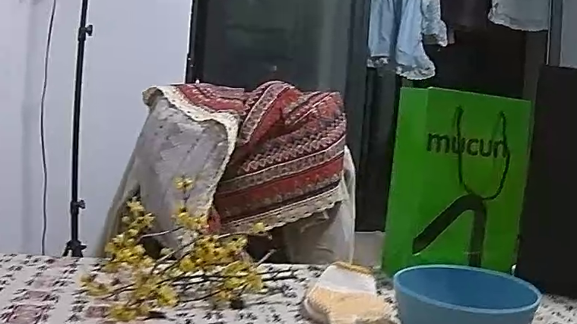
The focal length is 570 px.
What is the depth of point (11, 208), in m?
1.799
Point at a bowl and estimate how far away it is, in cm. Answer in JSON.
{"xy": [448, 321], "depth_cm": 49.0}
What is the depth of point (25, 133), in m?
1.838
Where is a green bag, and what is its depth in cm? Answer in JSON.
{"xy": [461, 146], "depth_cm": 74.4}
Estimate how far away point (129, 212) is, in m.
1.354
